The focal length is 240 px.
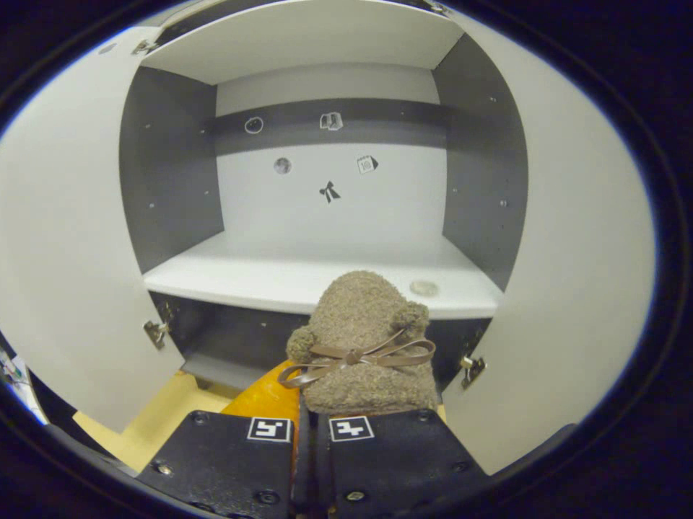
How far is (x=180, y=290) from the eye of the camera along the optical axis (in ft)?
0.755

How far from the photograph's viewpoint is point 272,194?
46.0 cm

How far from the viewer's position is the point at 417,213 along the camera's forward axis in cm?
46.6

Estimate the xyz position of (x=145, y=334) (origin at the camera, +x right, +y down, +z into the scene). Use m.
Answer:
(-0.286, 0.125, 0.222)

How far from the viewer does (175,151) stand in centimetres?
28.2

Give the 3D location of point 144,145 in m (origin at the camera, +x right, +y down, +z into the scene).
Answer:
(-0.296, -0.207, 0.205)

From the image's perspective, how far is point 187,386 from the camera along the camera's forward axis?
0.343 meters

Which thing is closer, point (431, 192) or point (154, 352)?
point (154, 352)

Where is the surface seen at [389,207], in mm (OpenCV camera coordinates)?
(92, -121, 466)

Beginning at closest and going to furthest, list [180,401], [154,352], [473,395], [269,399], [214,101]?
[269,399]
[473,395]
[154,352]
[180,401]
[214,101]

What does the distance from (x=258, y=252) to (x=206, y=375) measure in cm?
25.8

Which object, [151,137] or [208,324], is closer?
[151,137]

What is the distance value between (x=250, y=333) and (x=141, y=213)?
12.72 inches

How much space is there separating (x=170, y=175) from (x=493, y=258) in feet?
1.713

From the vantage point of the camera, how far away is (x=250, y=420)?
0.195 feet

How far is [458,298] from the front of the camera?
228 millimetres

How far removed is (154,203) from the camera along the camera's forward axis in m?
0.259

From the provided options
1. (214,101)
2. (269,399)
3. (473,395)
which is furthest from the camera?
(214,101)

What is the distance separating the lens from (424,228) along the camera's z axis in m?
0.477

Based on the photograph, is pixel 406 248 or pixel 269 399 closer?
pixel 269 399

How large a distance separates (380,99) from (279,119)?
221 millimetres

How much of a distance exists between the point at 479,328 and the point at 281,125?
0.532 m

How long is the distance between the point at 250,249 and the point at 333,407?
1.134 ft
